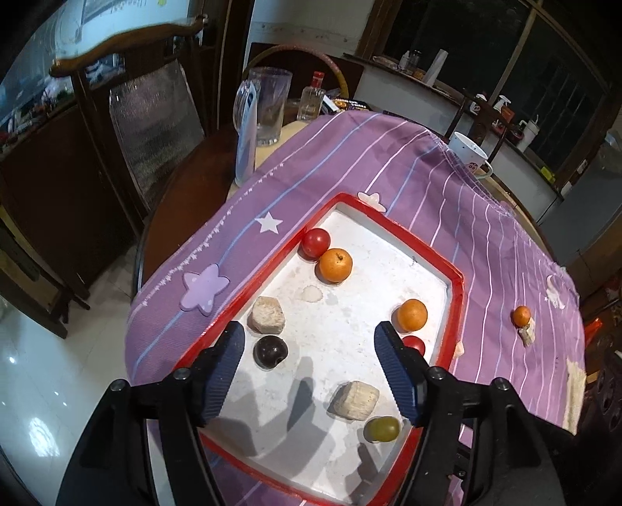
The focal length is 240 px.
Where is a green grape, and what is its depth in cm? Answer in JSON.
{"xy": [382, 428], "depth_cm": 16.2}
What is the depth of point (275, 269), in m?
0.230
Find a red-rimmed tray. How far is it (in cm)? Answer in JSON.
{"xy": [455, 273], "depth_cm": 26.6}
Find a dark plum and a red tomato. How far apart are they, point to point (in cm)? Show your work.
Dark plum: pixel (270, 351), depth ≈ 17.7 cm
Red tomato: pixel (316, 243), depth ≈ 24.0 cm
Offset in the image plane ≈ 9.7 cm
Depth offset = 24.0 − 17.7 = 6.3 cm
Distance = √(offset in the image plane² + depth offset²) = √(9.7² + 6.3²) = 11.6 cm
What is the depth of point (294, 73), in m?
1.247
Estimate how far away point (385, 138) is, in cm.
39.7
